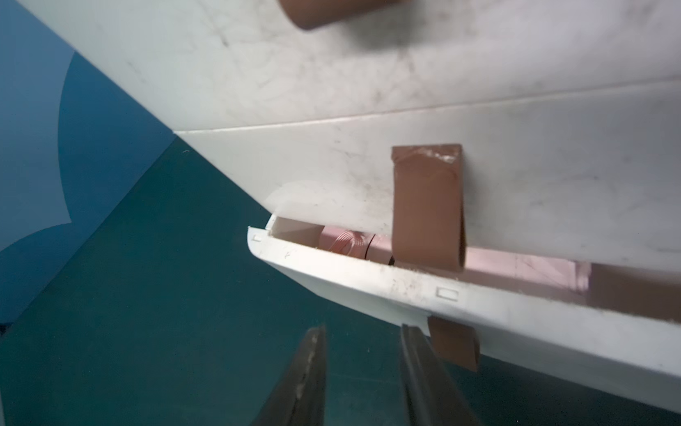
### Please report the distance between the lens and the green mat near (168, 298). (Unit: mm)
318 millimeters

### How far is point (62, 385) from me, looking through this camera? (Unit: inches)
12.6 inches

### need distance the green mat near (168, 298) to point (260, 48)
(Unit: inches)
12.7 inches

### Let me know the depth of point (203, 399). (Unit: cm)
23.6 centimeters

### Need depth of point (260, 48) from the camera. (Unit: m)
0.070 meters

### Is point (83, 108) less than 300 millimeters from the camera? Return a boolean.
false

